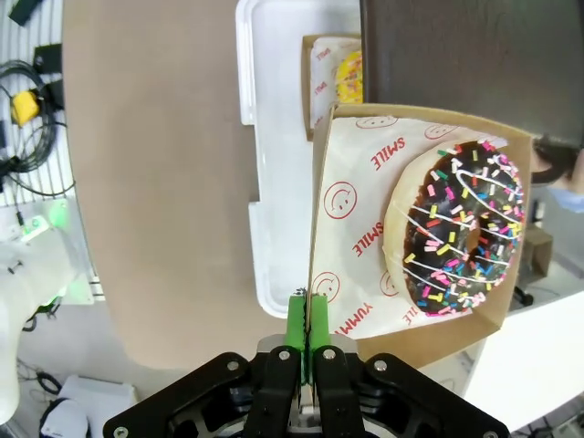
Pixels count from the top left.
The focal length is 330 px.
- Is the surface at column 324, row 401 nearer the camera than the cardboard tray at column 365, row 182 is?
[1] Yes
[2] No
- [1]
